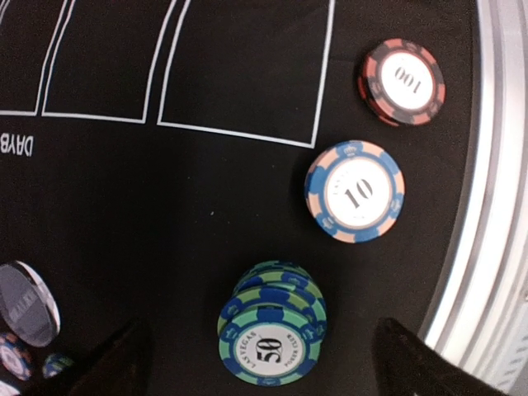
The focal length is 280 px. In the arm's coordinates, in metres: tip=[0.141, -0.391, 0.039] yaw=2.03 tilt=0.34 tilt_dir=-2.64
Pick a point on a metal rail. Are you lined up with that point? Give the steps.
Metal rail: pixel (495, 206)
Spot straight below the gripper: (262, 336)
Gap right in the image ≈ 0.129 m
Gap up in the image ≈ 0.041 m
Image right, in the arm's axes = (cos(yaw), sin(yaw)) = (cos(2.03), sin(2.03)) = (-0.443, 0.896)
Image up, in the arm's axes = (-sin(yaw), cos(yaw)) = (-0.896, -0.443)
Move = gap right × image right + gap up × image up = 0.129 × (-0.443, 0.896) + 0.041 × (-0.896, -0.443) = (-0.094, 0.097) m
Goal = tip + move = (0.141, -0.391) + (-0.094, 0.097) = (0.047, -0.294) m
Distance to move = √((-0.094)² + 0.097²) = 0.135 m
Lined up (within 0.02 m)? 0.135 ≥ 0.02, so no
